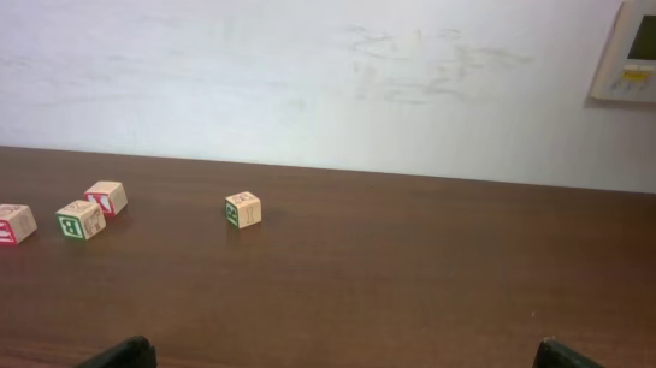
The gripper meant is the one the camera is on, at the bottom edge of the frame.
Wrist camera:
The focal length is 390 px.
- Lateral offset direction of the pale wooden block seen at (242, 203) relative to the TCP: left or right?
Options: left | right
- left
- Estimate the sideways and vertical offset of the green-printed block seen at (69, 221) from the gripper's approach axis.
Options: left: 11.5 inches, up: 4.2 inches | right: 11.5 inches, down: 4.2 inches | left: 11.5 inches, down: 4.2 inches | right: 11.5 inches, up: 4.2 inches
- left: 11.5 inches, down: 4.2 inches
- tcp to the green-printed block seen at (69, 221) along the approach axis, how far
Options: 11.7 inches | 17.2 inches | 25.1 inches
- 11.7 inches
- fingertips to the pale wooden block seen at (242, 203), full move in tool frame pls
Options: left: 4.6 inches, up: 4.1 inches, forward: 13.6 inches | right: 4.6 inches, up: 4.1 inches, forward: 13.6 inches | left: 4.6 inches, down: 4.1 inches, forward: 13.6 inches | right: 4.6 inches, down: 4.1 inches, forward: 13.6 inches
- left: 4.6 inches, down: 4.1 inches, forward: 13.6 inches
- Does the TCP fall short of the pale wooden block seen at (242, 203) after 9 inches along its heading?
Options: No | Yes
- Yes
